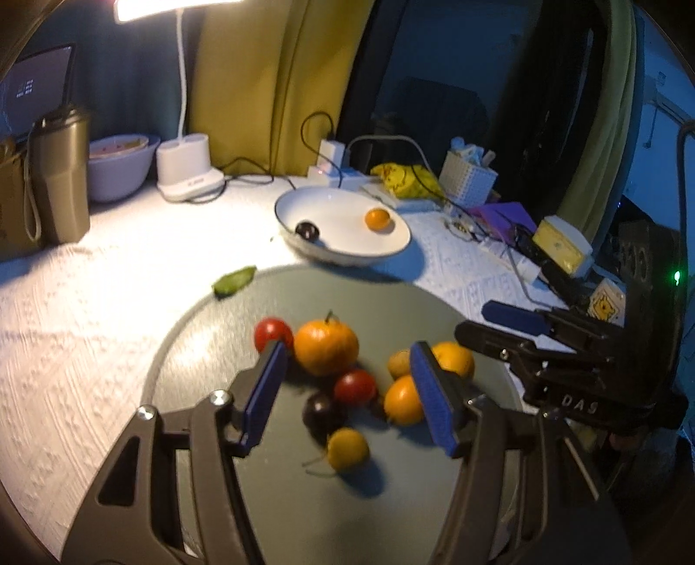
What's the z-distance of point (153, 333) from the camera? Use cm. 16.7 cm.
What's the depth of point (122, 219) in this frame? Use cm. 25.4 cm.
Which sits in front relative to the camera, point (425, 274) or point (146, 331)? Point (146, 331).
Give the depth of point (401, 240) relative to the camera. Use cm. 33.5 cm.
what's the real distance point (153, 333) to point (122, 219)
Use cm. 20.9 cm.
